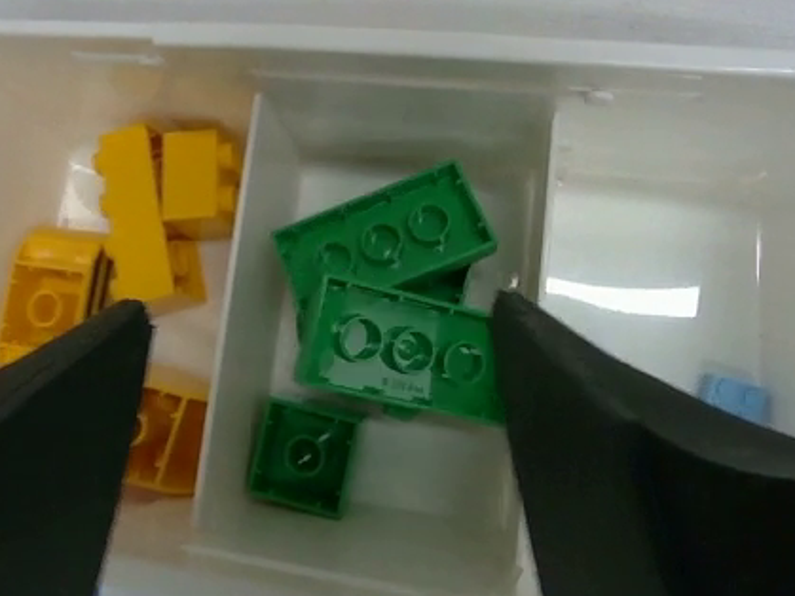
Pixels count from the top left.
Two claims: the green lego at <306, 439> is to the left of the light blue lego at <744, 399>, or the green lego at <306, 439> is to the right of the light blue lego at <744, 399>, from the camera's view. Which direction appears in the true claim: left or right?
left
To move the view from the light blue lego at <744, 399> over to the green brick at <393, 348>, should the frame pan left or right?
left
If this photo were flipped upside down, would the green brick at <393, 348> appear above the green lego at <306, 439>?
no
